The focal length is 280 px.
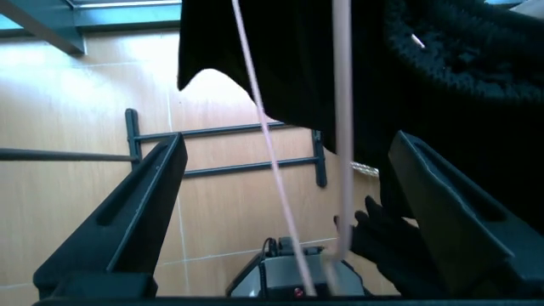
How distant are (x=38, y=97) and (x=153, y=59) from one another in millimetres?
472

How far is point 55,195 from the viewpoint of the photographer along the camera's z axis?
42.45 inches

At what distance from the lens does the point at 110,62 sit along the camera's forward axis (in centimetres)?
113.0

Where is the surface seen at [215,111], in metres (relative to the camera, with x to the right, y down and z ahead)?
(-0.226, -0.173, 1.171)

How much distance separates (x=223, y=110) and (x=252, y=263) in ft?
2.047

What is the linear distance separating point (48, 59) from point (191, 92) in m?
0.581

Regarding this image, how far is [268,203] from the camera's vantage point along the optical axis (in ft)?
3.880

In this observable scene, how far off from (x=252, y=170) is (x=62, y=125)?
78.7 centimetres

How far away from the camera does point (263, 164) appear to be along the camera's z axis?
1185 millimetres

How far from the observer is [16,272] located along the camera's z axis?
1.046 meters

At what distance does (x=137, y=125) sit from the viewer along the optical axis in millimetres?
1124

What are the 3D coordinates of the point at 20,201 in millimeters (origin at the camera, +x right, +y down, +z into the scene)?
(-969, 195, 1064)

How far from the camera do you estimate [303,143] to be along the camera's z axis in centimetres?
120.6

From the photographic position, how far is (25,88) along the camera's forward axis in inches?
42.72

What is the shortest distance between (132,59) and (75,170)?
505mm

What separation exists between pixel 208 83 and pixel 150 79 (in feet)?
0.781

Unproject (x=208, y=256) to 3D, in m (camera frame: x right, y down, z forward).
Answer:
(-0.250, 0.432, 1.139)

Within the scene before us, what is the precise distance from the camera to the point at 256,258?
1028mm
